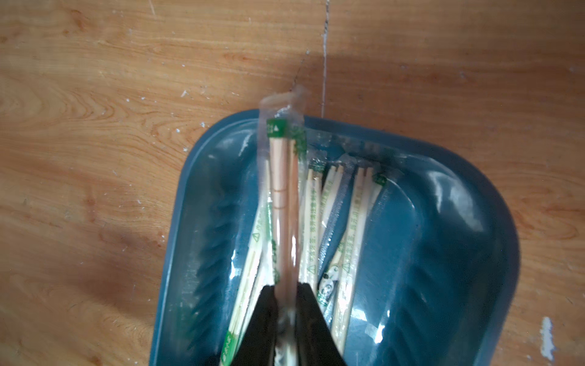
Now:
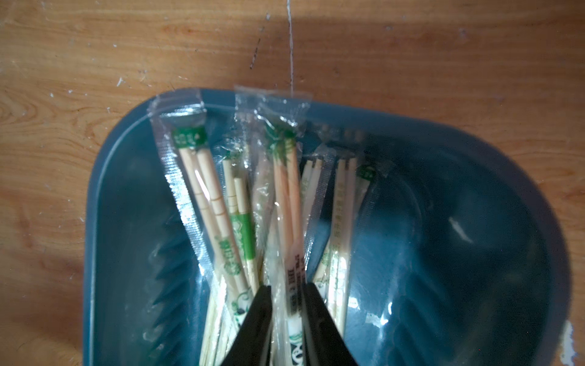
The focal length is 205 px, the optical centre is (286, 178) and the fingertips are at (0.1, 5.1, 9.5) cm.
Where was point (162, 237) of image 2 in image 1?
[207, 220]
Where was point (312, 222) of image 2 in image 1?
[332, 216]
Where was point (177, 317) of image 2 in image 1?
[213, 289]
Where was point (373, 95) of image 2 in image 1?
[388, 117]
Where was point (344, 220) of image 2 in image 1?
[359, 216]
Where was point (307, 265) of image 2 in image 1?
[325, 252]
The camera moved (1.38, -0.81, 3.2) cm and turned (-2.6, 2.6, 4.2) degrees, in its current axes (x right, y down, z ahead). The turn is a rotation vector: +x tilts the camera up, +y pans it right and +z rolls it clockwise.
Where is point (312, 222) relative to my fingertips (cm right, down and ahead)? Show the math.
Match in image 1: (332, 216)
Lens distortion: small
With the camera's turn undone = (332, 216) rotated by (2.6, -2.6, -4.2) degrees = (324, 203)
Disparity in y = 203 - 222 = -19 px
Pixels from centre = 203 - 178 = 25 px
Depth = (focal length · move down - pixels from centre · move ahead) / disparity = (205 · (-0.81) - 25 · 3.2) / (-19) = (-166.05 - 80) / (-19) = -246.05 / (-19) = 13.0 cm
Right of the camera ≈ 1.6 cm
Down from the camera ≈ 2.6 cm
Offset = (right, down, depth) - fingertips = (1.6, 2.6, 13.0) - (0.1, 5.1, 9.5) = (1.5, -2.5, 3.5) cm
Between the fingers? no
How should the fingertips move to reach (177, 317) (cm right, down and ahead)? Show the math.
Match in image 1: (213, 289)
Lens distortion: small
With the camera's turn undone = (213, 289) rotated by (2.6, -2.6, -4.2) degrees = (212, 284)
Disparity in x = 212 - 177 = 35 px
Pixels from centre = 212 - 286 = -74 px
Depth = (focal length · move right - pixels from centre · move ahead) / disparity = (205 · 1.38 - (-74) · 3.2) / 35 = (282.9 - (-236.8)) / 35 = 519.7 / 35 = 14.8 cm
Right of the camera ≈ -7.8 cm
Down from the camera ≈ 9.4 cm
Offset = (right, down, depth) - fingertips = (-7.8, 9.4, 14.8) - (0.1, 5.1, 9.5) = (-7.9, 4.3, 5.3) cm
Between the fingers? no
